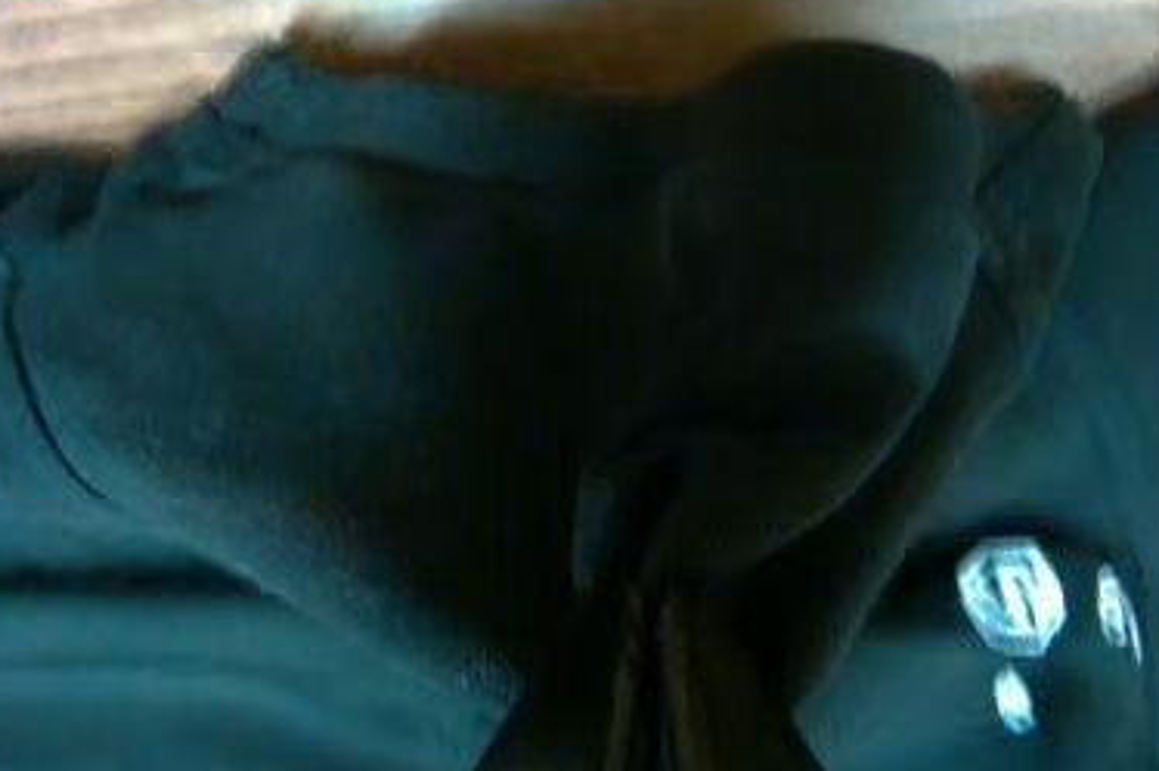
[INFO] required jaw opening for the small white logo at pixel (x=1011, y=589): 2 cm.
